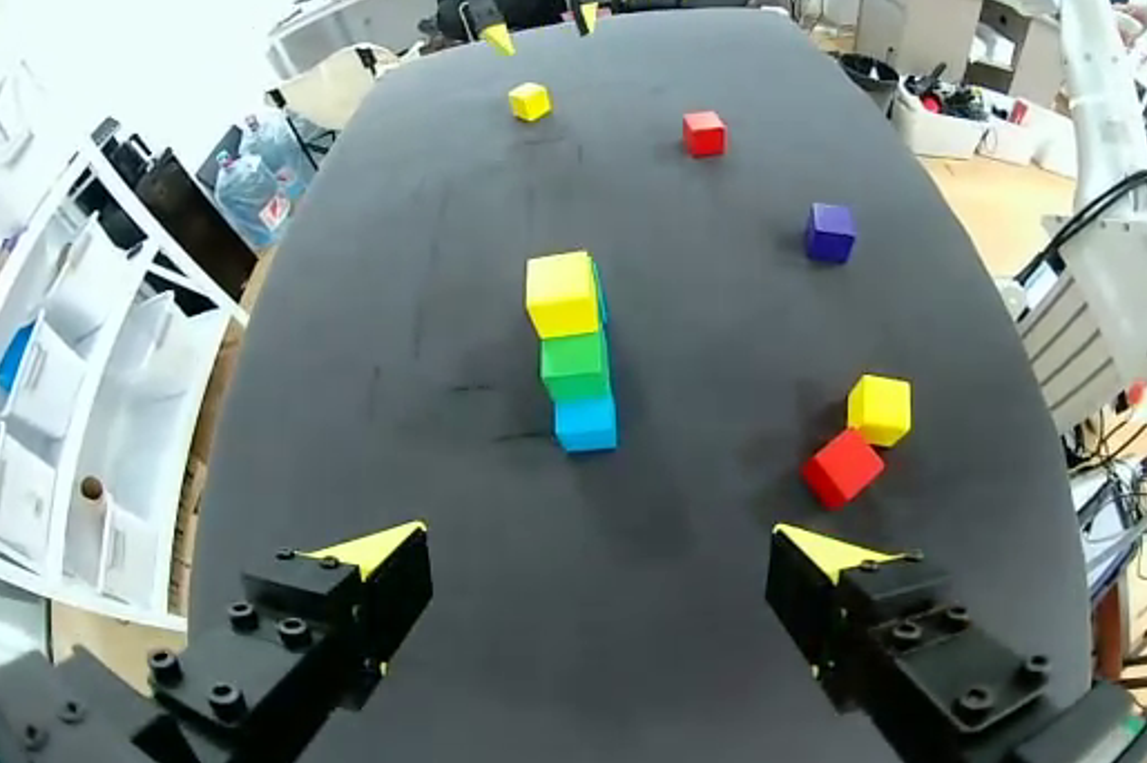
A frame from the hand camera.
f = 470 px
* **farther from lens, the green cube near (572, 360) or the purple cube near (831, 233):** the purple cube
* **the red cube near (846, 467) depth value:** 21.4 centimeters
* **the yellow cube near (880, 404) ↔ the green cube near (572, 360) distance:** 17.1 centimeters
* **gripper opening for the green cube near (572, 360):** 3.4 centimeters
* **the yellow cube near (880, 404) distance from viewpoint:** 22.6 centimeters
